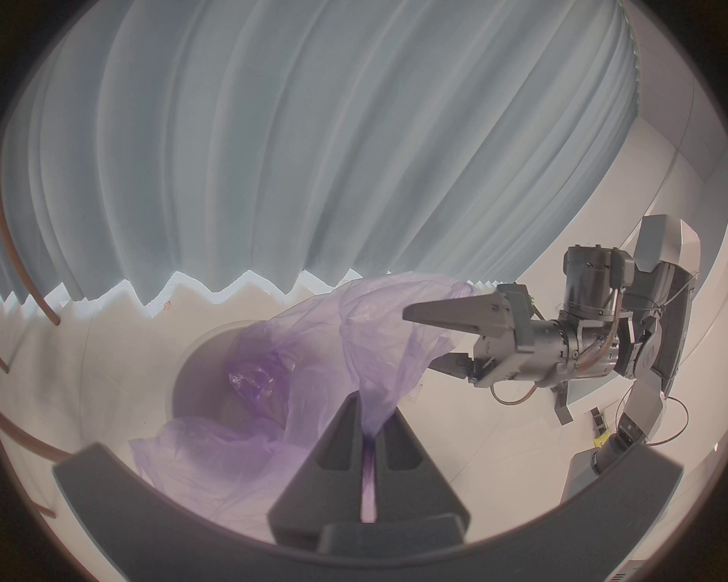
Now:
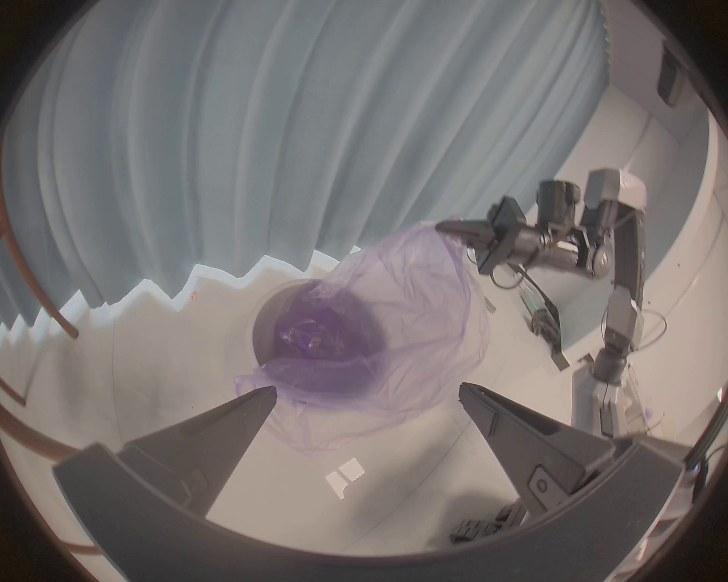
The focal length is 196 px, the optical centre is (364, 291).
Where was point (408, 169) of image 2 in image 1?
[416, 190]
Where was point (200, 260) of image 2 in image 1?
[179, 267]
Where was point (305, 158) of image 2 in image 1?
[288, 169]
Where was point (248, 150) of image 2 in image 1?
[218, 158]
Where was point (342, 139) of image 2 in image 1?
[329, 149]
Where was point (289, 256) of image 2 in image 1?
[271, 275]
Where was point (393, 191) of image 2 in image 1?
[397, 213]
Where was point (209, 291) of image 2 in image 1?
[183, 302]
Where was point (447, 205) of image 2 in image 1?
[459, 236]
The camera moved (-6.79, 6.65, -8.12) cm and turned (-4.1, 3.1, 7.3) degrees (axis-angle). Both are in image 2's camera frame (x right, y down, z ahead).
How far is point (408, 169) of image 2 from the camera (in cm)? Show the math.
In image 1: (416, 190)
Lens distortion: too large to triangulate
Depth ≈ 61.2 cm
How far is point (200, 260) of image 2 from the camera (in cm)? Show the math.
In image 1: (179, 267)
Lens distortion: too large to triangulate
Depth ≈ 48.4 cm
